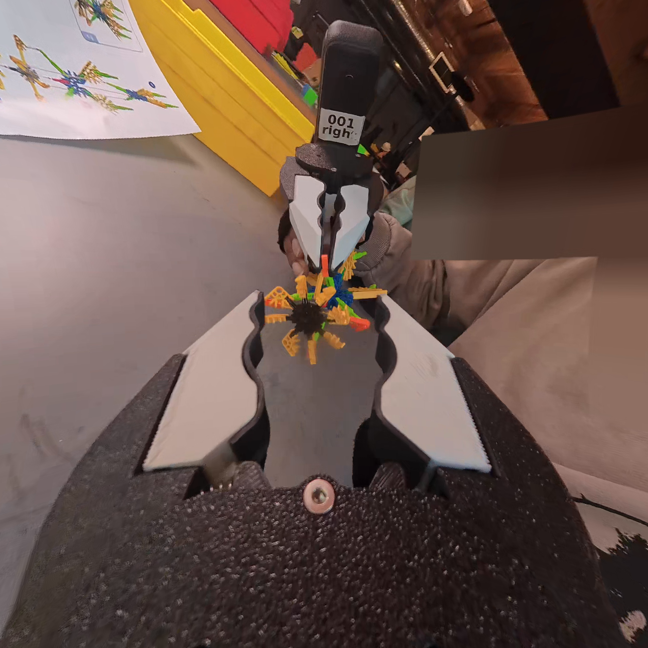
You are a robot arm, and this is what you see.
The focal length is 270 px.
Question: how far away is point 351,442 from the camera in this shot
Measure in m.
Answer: 0.240 metres, roughly.

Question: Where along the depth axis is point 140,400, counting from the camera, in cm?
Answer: Approximately 7.5 centimetres.

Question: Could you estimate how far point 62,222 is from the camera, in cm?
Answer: Roughly 18.1 centimetres.

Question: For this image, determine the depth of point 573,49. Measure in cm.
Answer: It's 286.9 centimetres away.

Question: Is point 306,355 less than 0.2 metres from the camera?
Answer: nope

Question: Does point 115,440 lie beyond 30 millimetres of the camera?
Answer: yep

